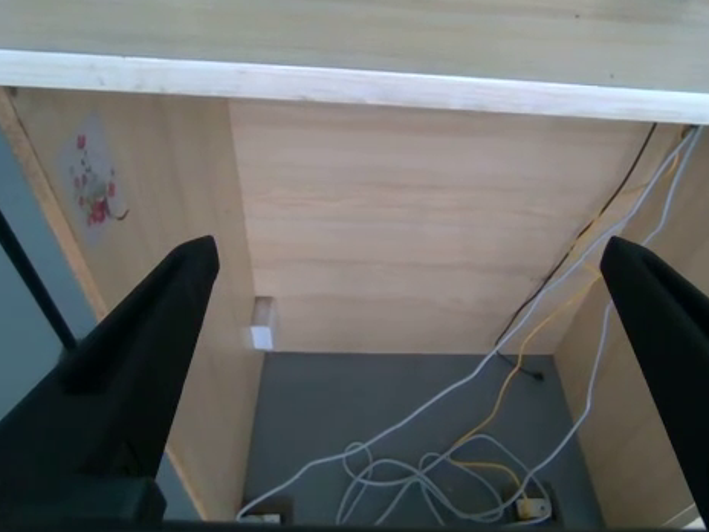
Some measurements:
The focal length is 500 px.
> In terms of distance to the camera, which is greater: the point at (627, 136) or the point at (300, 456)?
The point at (300, 456) is the farther one.
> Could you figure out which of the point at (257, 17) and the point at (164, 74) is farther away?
Farther: the point at (257, 17)
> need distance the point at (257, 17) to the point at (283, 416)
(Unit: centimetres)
Around 99 centimetres.
